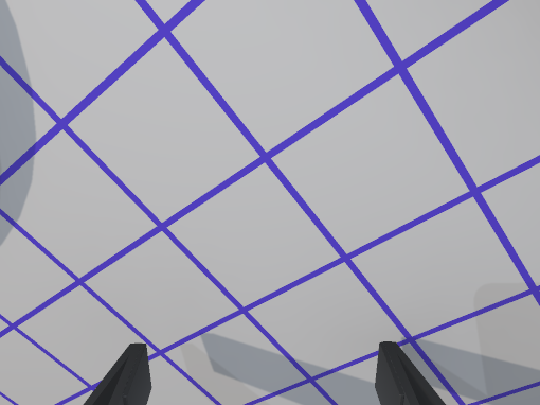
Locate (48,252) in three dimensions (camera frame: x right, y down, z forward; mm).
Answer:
(-63, 14, 126)

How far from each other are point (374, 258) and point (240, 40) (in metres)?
0.062

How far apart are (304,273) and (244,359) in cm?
4.0

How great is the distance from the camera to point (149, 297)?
131mm

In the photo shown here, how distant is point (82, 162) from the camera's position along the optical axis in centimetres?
11.1

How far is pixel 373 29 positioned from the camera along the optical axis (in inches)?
3.55

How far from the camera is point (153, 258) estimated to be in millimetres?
123

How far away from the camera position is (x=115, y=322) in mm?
137

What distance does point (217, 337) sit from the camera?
136 mm

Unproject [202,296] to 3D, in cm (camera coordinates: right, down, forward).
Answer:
(-1.9, 2.7, 12.9)

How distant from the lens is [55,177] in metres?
0.114

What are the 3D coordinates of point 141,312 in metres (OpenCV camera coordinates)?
(-0.039, 0.033, 0.134)

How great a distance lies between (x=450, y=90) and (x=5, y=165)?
0.106 meters

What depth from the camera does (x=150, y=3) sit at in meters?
0.092

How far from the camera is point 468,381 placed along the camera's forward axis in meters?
0.135
